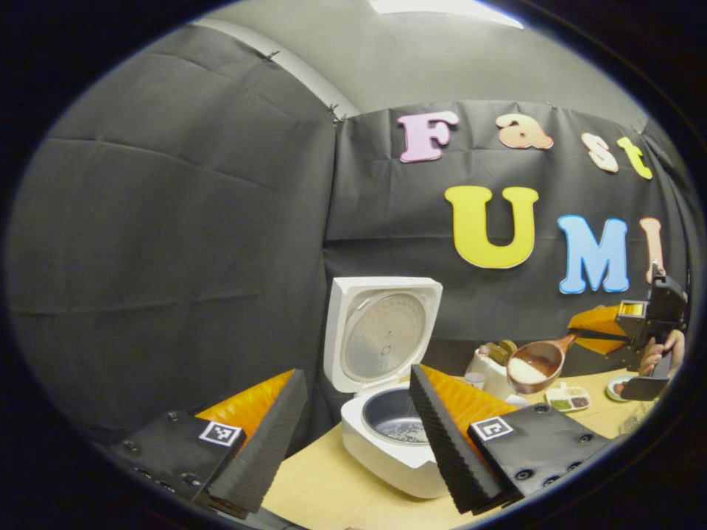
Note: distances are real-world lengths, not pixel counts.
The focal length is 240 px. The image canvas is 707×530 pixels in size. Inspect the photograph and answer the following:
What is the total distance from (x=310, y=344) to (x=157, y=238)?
734mm

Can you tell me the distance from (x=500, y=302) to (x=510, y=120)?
0.925 meters

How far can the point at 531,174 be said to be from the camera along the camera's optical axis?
0.647 metres

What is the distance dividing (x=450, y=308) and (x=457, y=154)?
70.3 centimetres

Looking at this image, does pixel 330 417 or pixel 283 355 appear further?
pixel 330 417

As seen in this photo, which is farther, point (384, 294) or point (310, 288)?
point (310, 288)

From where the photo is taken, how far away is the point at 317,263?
99.4 centimetres

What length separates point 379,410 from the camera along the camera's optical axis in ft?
1.306

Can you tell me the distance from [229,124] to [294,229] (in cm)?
52.4

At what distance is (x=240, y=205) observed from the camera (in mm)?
660

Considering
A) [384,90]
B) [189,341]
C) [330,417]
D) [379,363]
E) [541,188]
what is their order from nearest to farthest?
[379,363], [189,341], [541,188], [330,417], [384,90]

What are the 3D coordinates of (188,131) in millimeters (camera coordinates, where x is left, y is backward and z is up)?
(472, -441, 437)

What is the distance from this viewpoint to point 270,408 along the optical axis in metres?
0.092

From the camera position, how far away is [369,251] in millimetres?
925

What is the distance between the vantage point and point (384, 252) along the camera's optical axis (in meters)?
0.897

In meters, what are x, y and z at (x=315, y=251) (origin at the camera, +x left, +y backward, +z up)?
(0.161, -0.988, 0.066)

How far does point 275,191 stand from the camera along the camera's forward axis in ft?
2.598
